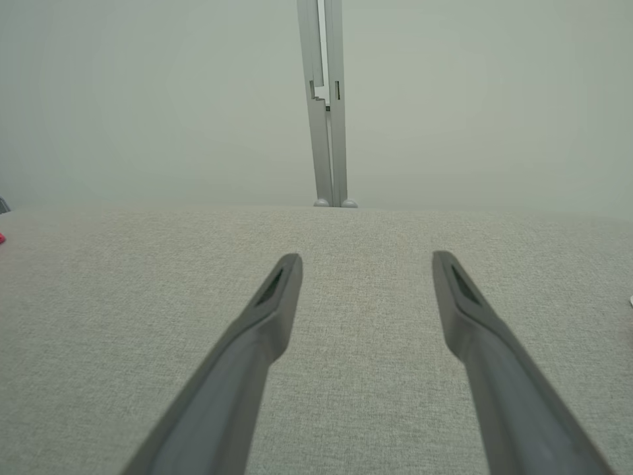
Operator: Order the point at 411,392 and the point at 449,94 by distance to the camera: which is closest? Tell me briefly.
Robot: Looks like the point at 411,392.
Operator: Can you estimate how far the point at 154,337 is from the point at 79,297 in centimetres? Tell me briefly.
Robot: I get 11.1 cm.
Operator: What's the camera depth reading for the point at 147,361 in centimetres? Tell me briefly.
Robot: The point at 147,361 sits about 26.3 cm away.
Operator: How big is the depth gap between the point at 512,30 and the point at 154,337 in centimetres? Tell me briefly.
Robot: The gap is 24.6 cm.
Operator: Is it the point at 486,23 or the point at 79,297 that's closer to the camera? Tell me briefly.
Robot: It's the point at 79,297.
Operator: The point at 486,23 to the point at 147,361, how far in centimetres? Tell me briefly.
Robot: roughly 69.6 cm
